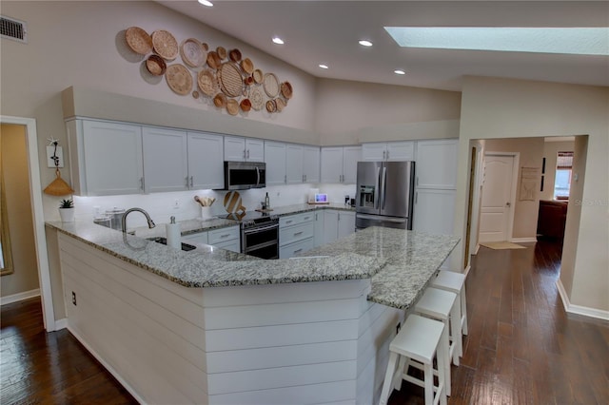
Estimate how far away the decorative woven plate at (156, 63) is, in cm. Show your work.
Opposite edges: (155, 54), (155, 76)
Real span: about 26.9 cm
Span in pixels = 76 - 54 = 22 px
Focal length: about 290 px
Distance from the camera = focal length * real span / span in pixels = 290 * 26.9 / 22 = 354.6 cm
